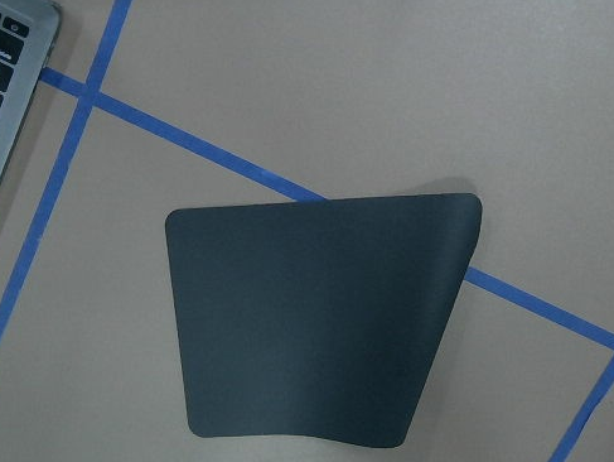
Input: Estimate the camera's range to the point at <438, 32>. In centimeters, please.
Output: 35.9
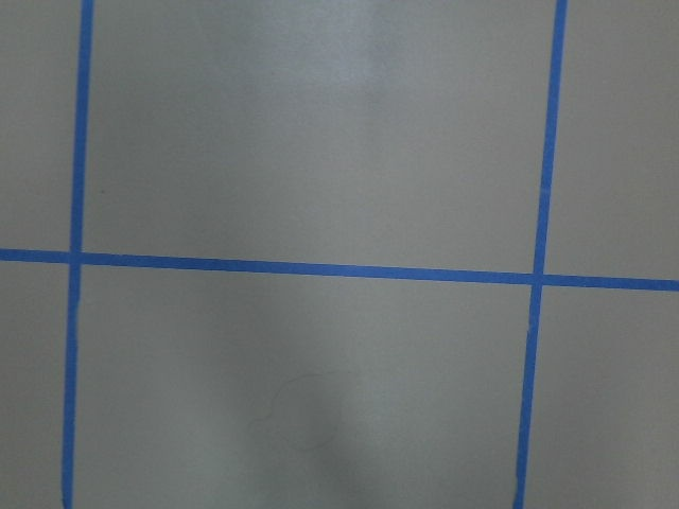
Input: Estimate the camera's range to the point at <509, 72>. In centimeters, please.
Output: 42.0
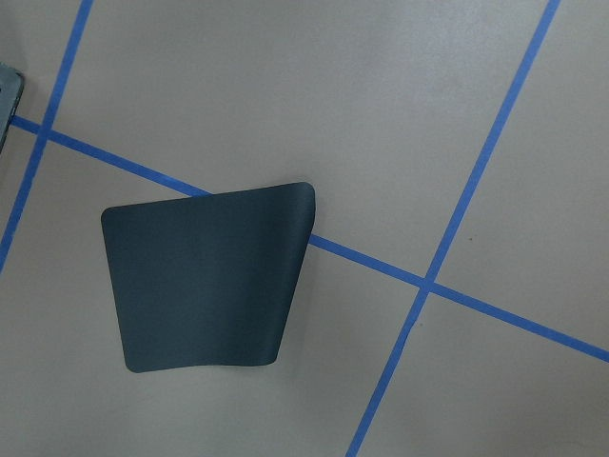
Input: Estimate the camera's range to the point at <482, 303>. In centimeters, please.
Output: 42.6
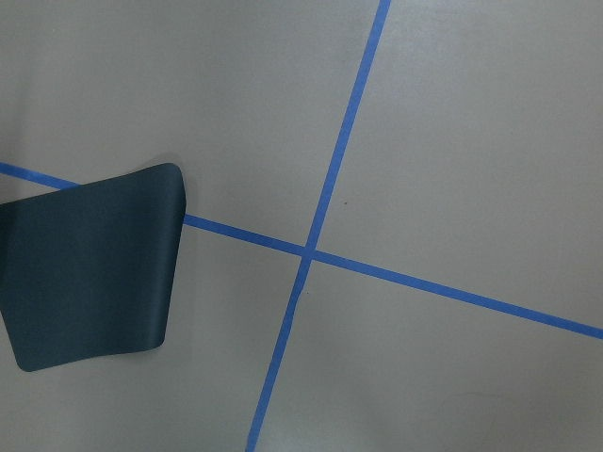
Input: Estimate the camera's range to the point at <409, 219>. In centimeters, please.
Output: 42.2
